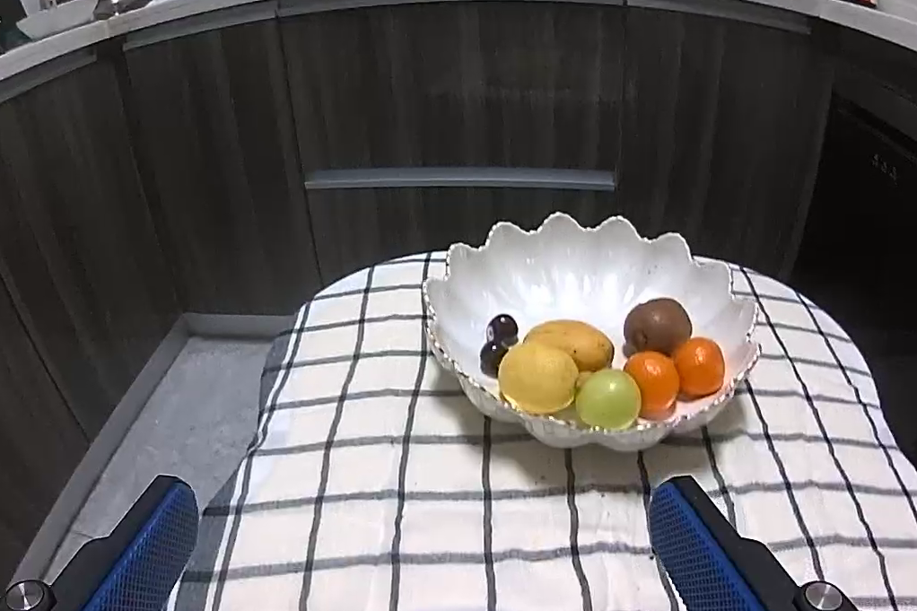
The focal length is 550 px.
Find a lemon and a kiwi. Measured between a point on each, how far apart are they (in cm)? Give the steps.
Lemon: pixel (538, 376), depth: about 39.2 cm
Kiwi: pixel (657, 325), depth: about 42.9 cm
Difference across the image: about 11.7 cm
Depth difference = 42.9 - 39.2 = 3.7 cm
Distance = sqrt(difference across the image^2 + depth difference^2) = sqrt(11.7^2 + 3.7^2) = 12.3 cm
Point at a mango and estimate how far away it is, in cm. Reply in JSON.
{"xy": [570, 343], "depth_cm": 43.5}
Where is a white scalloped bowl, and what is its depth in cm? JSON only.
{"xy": [574, 271], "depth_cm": 54.4}
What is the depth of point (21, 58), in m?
0.647
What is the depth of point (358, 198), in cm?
104.2
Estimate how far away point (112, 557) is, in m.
0.077
